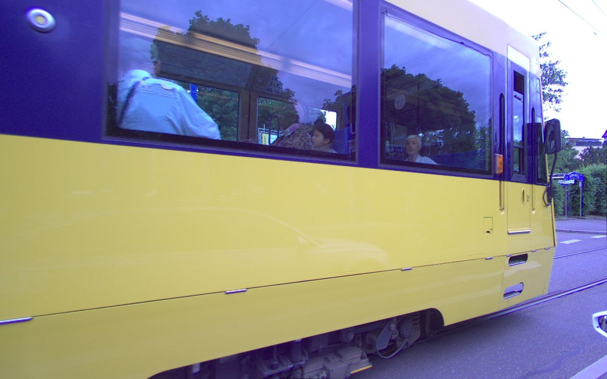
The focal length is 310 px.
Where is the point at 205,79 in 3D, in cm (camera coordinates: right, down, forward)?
(-52, -56, 162)

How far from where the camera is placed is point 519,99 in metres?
3.43

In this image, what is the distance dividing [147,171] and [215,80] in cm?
54

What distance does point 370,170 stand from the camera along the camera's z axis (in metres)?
2.23

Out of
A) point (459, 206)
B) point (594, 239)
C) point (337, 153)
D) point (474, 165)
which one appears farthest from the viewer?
point (594, 239)

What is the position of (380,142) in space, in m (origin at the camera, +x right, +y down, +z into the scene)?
(0.51, -0.32, 2.13)

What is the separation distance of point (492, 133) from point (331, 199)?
199 centimetres

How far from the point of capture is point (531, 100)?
3404 millimetres

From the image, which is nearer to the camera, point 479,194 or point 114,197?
point 114,197

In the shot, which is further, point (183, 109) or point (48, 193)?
point (183, 109)

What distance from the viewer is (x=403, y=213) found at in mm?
2390

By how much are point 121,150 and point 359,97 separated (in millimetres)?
1493

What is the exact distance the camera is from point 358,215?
216 cm

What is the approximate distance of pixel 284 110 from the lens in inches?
99.8

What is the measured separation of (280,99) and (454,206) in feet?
5.71

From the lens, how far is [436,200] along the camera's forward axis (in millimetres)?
2591

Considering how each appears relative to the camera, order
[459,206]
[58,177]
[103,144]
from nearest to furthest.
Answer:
[58,177] < [103,144] < [459,206]

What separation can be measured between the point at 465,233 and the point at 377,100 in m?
1.51

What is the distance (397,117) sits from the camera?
243cm

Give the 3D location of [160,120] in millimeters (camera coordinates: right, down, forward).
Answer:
(-714, -338, 1529)

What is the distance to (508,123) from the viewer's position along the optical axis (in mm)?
3216

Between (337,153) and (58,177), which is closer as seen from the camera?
(58,177)

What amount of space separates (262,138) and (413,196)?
5.68ft
